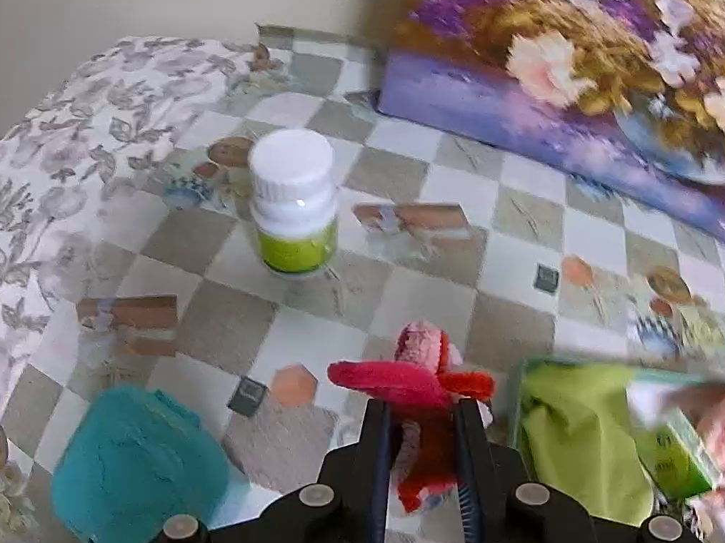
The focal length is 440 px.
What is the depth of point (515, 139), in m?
0.412
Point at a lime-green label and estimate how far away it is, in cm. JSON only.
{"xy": [301, 255], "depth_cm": 27.9}
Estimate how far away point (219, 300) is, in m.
0.294
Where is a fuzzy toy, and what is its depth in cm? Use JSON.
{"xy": [420, 384], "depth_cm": 11.6}
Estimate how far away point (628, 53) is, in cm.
32.7
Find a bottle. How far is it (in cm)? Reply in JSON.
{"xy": [289, 162], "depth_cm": 23.4}
